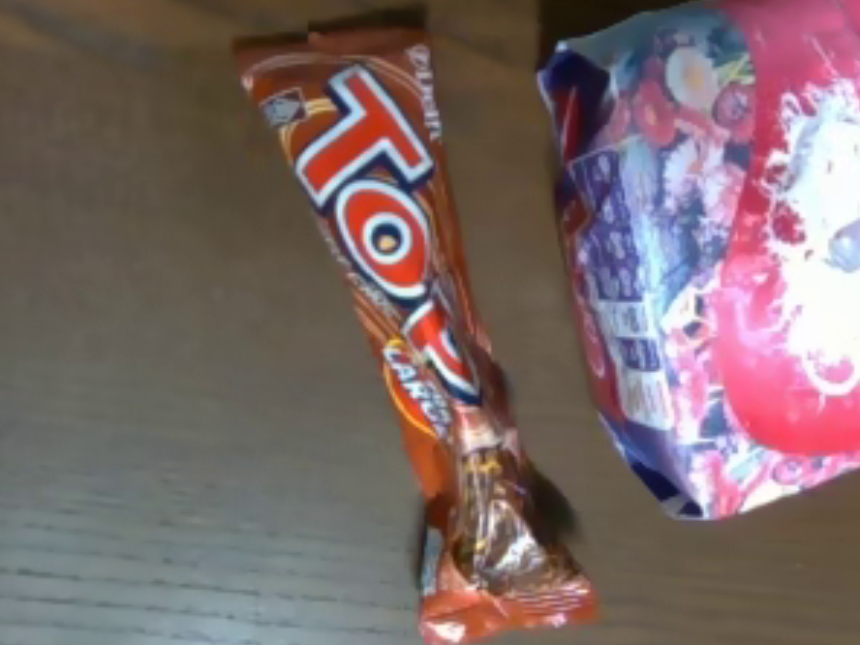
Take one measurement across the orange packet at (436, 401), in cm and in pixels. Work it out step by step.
Real span ≈ 17.1 cm
Edges: (325, 32), (506, 630)
Span in the image = √((506 − 325)² + (630 − 32)²) = 625 px
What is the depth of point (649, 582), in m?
0.313
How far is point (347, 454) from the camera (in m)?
0.274
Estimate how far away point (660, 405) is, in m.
0.244
